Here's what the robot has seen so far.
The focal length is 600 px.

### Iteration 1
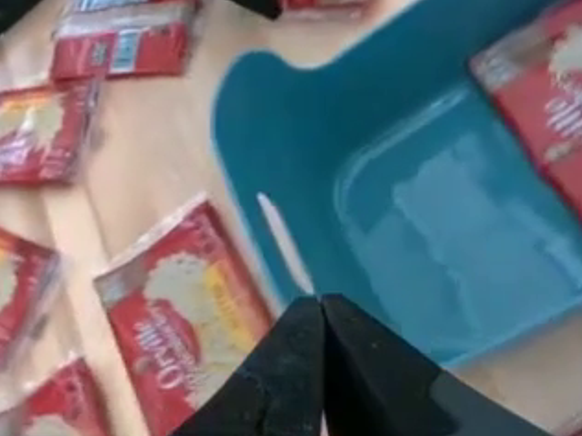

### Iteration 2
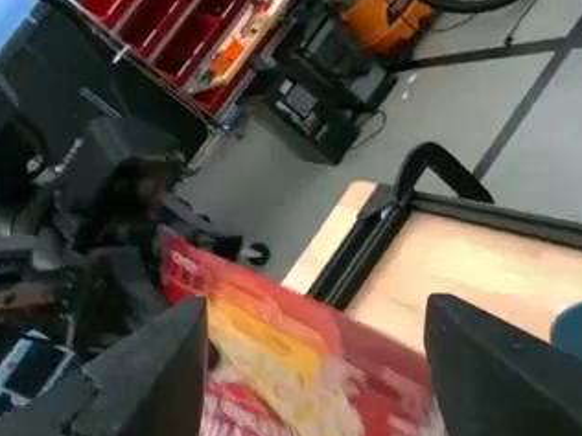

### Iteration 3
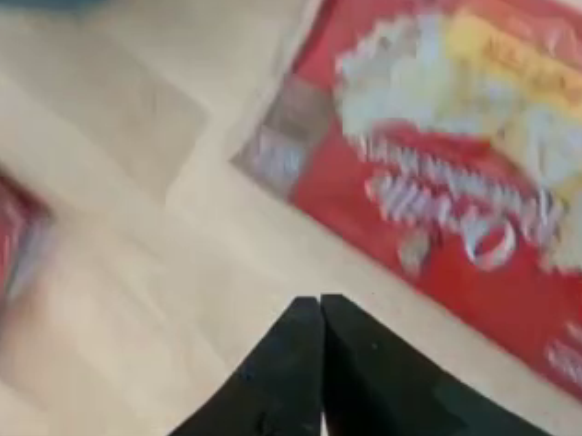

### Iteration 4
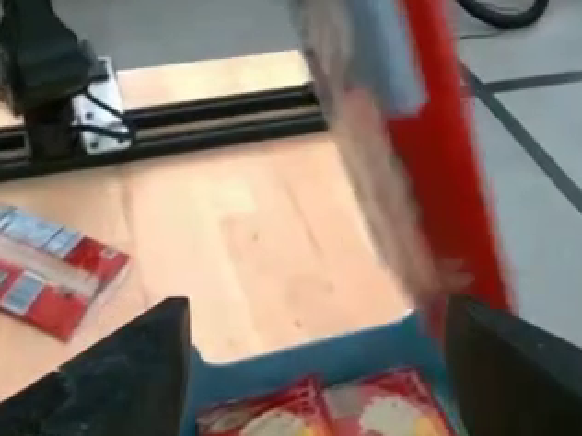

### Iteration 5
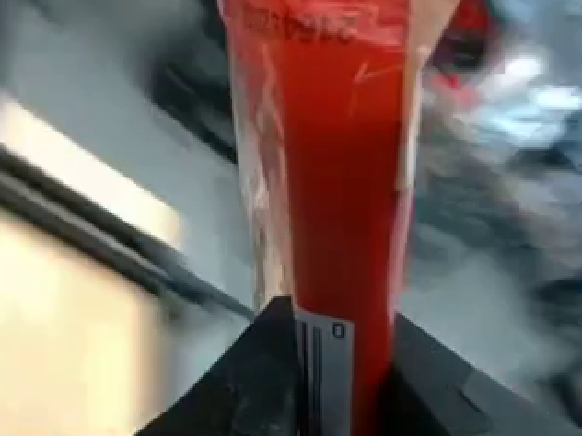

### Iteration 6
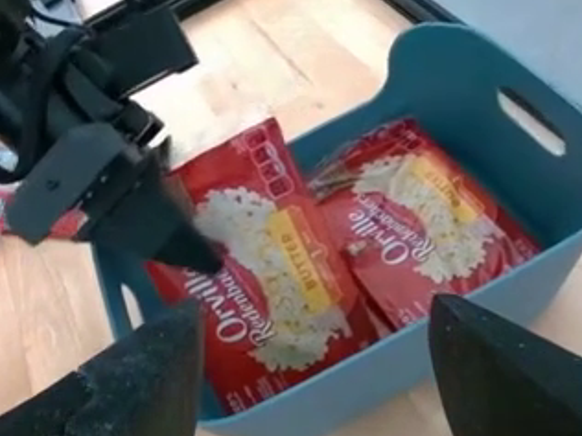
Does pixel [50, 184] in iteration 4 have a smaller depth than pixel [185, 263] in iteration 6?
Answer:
Nope.
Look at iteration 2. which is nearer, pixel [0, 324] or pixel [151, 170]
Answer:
Pixel [0, 324].
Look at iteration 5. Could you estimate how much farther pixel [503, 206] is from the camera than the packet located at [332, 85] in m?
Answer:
3.744 m.
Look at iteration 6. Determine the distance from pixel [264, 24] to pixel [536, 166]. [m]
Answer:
0.365 m.
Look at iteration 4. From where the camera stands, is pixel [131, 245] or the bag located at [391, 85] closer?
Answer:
The bag located at [391, 85].
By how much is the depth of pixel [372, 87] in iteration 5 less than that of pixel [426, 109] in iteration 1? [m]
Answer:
0.307 m.
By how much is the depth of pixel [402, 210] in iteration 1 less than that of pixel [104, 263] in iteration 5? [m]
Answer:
0.363 m.
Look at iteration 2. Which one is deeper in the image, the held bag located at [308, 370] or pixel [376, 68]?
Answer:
Pixel [376, 68].
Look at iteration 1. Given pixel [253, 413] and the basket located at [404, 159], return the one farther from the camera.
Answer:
The basket located at [404, 159].
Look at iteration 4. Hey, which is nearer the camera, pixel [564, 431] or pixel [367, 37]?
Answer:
Pixel [564, 431].
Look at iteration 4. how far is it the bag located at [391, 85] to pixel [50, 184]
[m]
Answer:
0.594 m.
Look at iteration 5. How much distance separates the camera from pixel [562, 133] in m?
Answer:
3.597 m.
